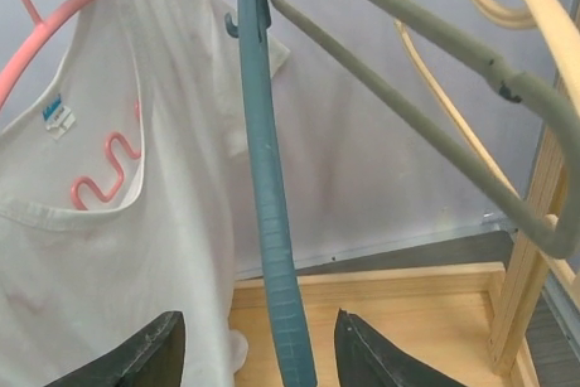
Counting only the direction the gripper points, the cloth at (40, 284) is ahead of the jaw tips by 0.12 m.
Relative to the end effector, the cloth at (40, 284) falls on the left.
